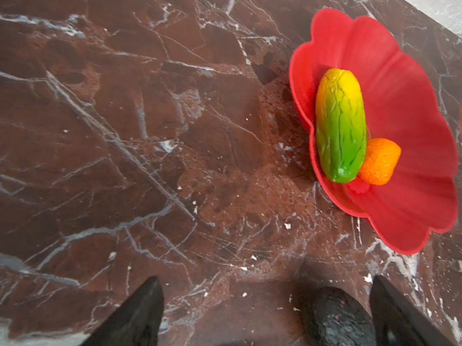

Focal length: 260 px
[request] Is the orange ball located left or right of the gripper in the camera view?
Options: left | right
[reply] right
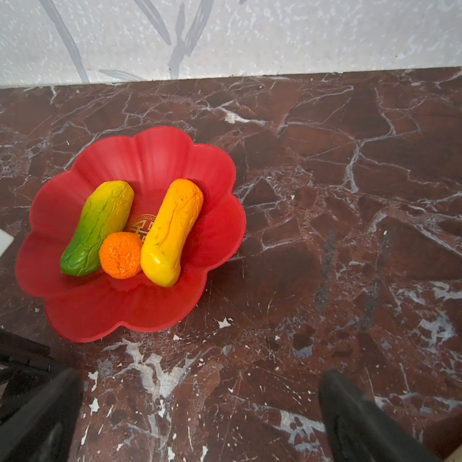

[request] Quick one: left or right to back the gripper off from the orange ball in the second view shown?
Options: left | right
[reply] right
